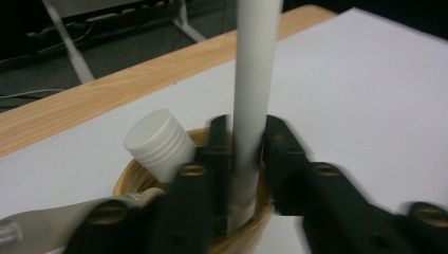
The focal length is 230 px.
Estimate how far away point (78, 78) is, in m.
1.27
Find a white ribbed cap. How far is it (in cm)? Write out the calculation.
Position in the image: (160, 143)
Endpoints: (141, 164), (180, 124)
Apparent size = sqrt((180 - 141)^2 + (164 - 124)^2) = 56 px
True size: about 2.4 cm
Distance = focal length * true size / apparent size = 230 * 2.4 / 56 = 9.9 cm
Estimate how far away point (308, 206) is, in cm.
6.8
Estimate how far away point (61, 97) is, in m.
0.29
